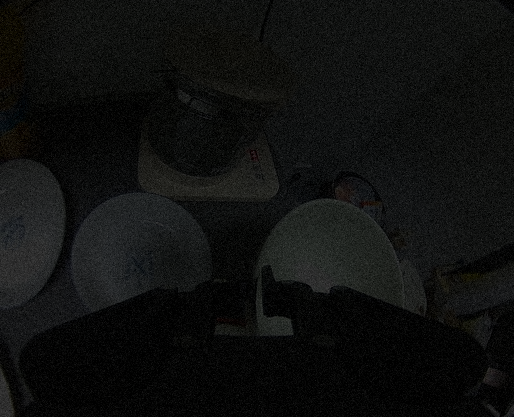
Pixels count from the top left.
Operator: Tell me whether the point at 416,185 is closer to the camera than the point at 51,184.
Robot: no
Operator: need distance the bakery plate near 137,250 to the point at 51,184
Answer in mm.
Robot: 147 millimetres
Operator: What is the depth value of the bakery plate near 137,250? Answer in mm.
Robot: 271 millimetres
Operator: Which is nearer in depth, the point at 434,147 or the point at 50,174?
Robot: the point at 50,174
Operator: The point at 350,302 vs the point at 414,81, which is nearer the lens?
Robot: the point at 350,302
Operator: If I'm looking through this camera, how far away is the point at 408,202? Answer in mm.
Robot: 721 millimetres
